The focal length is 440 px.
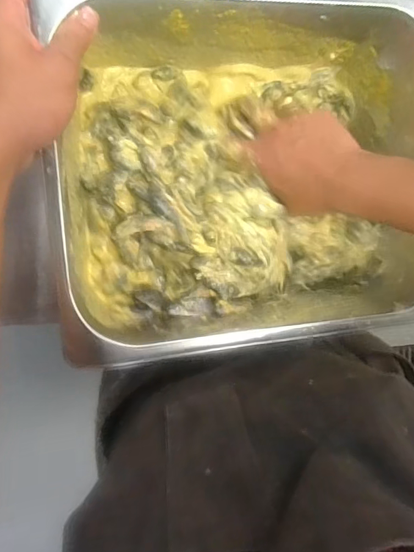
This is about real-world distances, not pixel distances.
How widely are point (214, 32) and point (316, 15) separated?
0.08 metres

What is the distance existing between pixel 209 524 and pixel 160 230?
0.22m

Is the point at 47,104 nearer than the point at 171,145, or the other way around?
the point at 47,104

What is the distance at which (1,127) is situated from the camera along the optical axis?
25.4 cm

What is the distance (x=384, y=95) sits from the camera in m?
0.41

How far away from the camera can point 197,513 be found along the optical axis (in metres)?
0.23

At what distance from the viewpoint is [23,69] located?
0.25m

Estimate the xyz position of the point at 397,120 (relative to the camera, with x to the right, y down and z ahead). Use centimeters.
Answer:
(18.1, -14.8, 40.2)

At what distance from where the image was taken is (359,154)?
0.36 meters

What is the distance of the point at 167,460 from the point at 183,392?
0.07 metres

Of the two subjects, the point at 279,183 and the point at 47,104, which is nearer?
the point at 47,104

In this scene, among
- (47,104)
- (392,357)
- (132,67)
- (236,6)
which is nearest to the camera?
(47,104)

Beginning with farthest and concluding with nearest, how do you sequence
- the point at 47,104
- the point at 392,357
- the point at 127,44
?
the point at 392,357, the point at 127,44, the point at 47,104

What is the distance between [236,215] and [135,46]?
16.7 centimetres

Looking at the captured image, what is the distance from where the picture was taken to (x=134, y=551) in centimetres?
22.3

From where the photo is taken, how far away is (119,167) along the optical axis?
0.39 meters

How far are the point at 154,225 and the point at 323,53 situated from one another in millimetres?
229

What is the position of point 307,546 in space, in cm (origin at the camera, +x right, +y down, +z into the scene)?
(3.5, 9.2, 15.5)

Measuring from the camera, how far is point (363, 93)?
1.436 ft

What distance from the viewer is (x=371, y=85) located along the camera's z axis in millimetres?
424

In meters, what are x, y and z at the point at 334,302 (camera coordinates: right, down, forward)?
(0.115, 0.023, 0.392)

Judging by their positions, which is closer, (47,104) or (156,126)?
(47,104)

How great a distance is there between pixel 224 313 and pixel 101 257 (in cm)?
11.5
